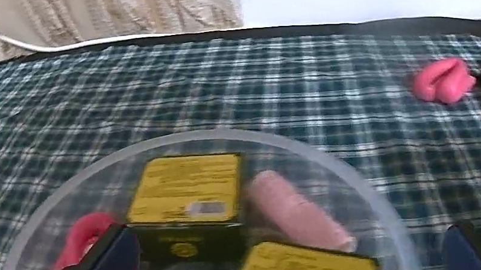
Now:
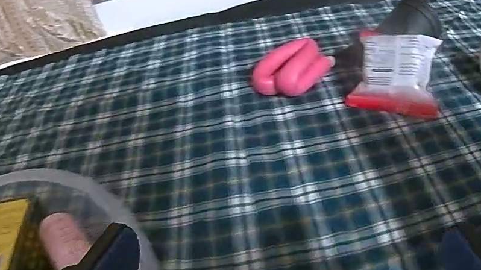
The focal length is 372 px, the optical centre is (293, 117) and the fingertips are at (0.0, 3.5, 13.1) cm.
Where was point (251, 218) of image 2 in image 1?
[436, 192]
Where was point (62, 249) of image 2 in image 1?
[287, 203]
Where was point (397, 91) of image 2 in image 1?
out of view
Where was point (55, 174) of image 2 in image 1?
[268, 137]
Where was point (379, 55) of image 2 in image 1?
out of view
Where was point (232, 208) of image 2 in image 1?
[420, 183]
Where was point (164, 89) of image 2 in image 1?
[329, 82]
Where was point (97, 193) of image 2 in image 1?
[324, 158]
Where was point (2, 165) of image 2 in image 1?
[157, 126]
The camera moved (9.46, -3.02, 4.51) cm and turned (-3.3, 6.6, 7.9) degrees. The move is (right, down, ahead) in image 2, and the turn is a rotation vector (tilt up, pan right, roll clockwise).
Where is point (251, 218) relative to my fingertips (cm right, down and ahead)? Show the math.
Match in image 1: (436, 192)
Lens distortion: too large to triangulate
Depth ≈ 19.5 cm
Right of the camera ≈ -2.2 cm
Down from the camera ≈ 5.5 cm
Offset = (right, down, depth) - fingertips = (-2.2, 5.5, 19.5) - (0.0, 3.5, 13.1) = (-2.2, 2.0, 6.4) cm
Would the fingertips close on that exact spot? no
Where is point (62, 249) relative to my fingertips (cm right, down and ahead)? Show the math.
Match in image 1: (287, 203)
Lens distortion: too large to triangulate
Depth ≈ 15.2 cm
Right of the camera ≈ -11.6 cm
Down from the camera ≈ 6.7 cm
Offset = (right, down, depth) - fingertips = (-11.6, 6.7, 15.2) - (0.0, 3.5, 13.1) = (-11.6, 3.2, 2.1) cm
Would the fingertips close on that exact spot? no
